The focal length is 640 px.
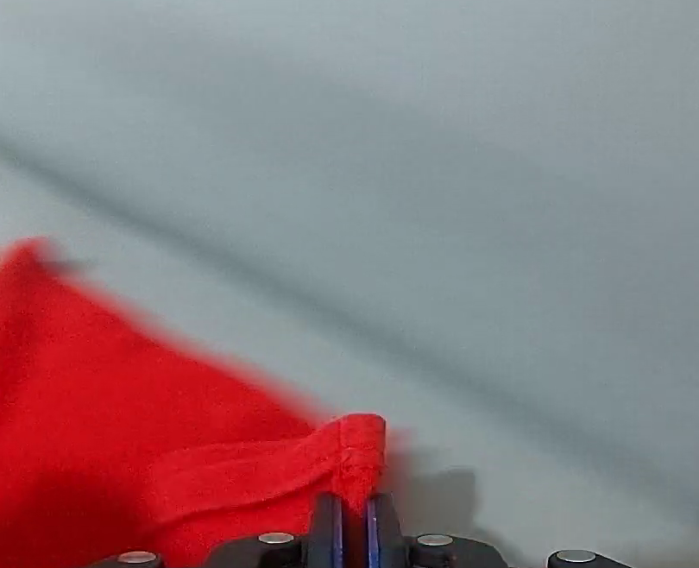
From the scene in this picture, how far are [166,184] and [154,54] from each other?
0.218ft

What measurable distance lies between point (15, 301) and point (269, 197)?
0.12m

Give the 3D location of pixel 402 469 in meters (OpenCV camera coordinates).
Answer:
(0.021, 0.071, 0.240)

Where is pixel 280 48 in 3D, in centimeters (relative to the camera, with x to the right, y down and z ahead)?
(-3.0, -10.6, 27.2)

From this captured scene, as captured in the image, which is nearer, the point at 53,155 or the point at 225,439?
the point at 225,439

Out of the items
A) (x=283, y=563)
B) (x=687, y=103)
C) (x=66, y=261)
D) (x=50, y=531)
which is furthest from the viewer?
(x=66, y=261)

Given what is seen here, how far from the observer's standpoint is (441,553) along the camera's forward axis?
0.09 metres

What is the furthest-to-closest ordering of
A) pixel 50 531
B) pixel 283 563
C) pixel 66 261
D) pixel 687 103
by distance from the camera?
pixel 66 261
pixel 687 103
pixel 50 531
pixel 283 563

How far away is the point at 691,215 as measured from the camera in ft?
0.75

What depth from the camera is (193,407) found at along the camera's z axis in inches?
8.21

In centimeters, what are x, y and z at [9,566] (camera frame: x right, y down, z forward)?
(-9.7, 7.6, 15.0)

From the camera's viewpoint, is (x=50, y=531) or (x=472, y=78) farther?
(x=472, y=78)

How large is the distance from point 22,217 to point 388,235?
19.1 cm

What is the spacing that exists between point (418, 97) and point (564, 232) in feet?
0.27

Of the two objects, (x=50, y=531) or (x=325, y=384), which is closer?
(x=50, y=531)

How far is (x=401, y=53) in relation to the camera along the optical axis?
255 millimetres

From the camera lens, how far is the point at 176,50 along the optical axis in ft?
0.95

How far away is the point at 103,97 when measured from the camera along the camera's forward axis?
0.31 meters

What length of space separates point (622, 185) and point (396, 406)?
0.428ft

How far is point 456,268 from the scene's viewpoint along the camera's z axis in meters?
0.27

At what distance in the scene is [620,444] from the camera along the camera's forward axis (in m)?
0.26

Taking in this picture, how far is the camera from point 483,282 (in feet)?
0.88
